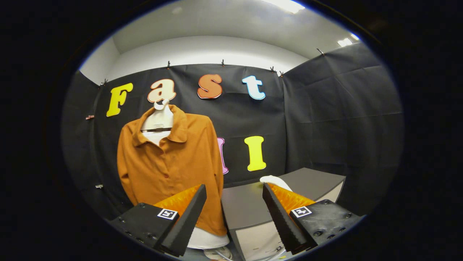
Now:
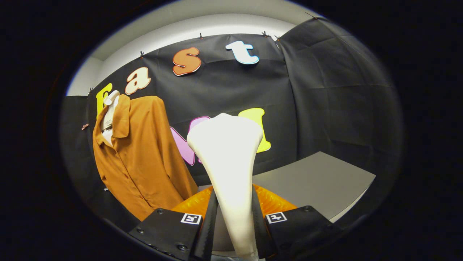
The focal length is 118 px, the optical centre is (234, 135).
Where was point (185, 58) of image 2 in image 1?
[210, 83]
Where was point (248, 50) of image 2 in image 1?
[258, 86]
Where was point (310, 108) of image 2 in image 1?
[298, 138]
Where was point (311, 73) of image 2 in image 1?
[303, 110]
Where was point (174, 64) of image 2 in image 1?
[199, 86]
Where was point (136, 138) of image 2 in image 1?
[193, 145]
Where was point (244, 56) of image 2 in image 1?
[254, 92]
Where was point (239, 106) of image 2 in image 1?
[245, 133]
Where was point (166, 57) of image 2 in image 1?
[192, 76]
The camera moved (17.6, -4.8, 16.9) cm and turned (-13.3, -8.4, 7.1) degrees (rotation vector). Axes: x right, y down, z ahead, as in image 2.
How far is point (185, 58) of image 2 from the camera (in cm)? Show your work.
Same point in image 1: (210, 83)
Lens distortion: too large to triangulate
Depth: about 58.6 cm
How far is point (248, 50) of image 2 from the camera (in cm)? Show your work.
Same point in image 1: (258, 86)
Lens distortion: too large to triangulate
Depth: about 64.3 cm
